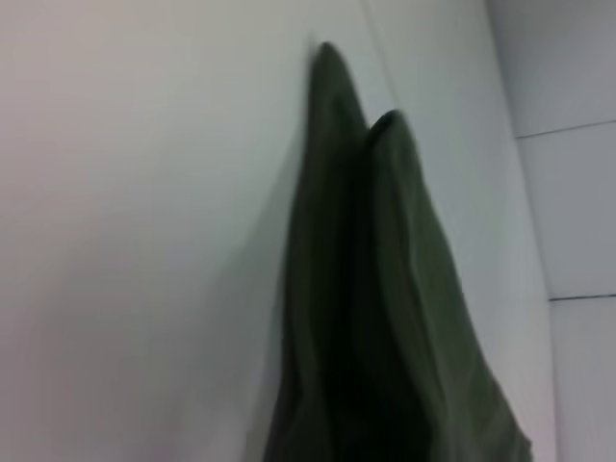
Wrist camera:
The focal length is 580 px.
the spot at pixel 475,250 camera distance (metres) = 0.527
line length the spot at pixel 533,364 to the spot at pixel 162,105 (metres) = 0.769
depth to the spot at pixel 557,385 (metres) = 1.046
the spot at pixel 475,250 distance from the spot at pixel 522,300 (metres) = 0.293
